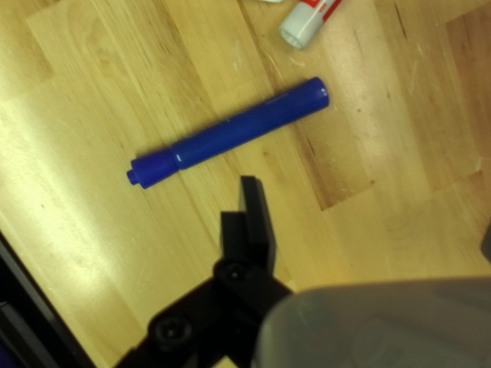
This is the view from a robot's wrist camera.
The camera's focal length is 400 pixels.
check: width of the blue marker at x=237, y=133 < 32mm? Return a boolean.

True

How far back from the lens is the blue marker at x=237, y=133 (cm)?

22.3cm

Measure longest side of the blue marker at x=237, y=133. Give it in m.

0.119m

